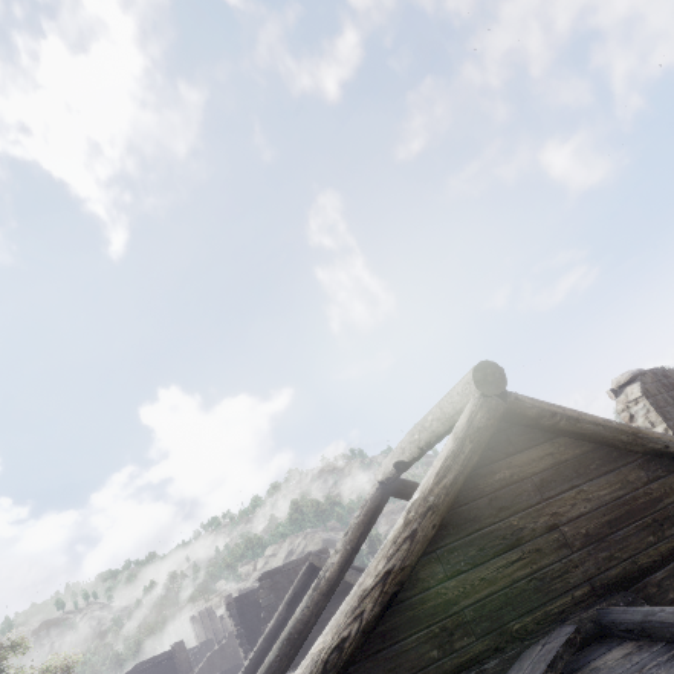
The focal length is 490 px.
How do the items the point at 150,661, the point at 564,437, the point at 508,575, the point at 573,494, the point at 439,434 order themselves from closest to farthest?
the point at 508,575
the point at 573,494
the point at 564,437
the point at 439,434
the point at 150,661

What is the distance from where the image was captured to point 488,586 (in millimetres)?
4835

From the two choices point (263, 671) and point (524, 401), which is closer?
point (524, 401)

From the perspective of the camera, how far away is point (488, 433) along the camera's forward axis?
5.57 m

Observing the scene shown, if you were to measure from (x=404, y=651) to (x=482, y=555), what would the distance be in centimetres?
129

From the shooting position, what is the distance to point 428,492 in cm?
506

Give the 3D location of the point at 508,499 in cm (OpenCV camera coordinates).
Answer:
(192, 187, 540)

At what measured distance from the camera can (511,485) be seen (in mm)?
5493

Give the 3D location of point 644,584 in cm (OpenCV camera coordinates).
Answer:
(333, 273, 517)

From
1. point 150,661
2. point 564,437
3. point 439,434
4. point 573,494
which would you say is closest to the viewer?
point 573,494

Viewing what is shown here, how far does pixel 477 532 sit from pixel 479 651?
115cm

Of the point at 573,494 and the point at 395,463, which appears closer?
the point at 573,494

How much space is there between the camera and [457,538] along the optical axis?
16.5ft

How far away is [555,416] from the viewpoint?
19.4 feet

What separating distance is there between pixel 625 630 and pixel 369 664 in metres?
2.44

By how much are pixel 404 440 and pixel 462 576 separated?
11.2 ft

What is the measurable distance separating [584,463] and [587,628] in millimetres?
1880

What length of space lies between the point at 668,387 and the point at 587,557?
7894 mm

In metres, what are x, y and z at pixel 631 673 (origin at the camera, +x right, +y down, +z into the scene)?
(2.37, 2.73, 3.73)

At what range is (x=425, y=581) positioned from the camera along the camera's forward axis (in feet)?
15.5

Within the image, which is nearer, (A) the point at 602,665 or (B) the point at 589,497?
(A) the point at 602,665

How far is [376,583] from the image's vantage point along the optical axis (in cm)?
448

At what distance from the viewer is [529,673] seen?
3.95 metres
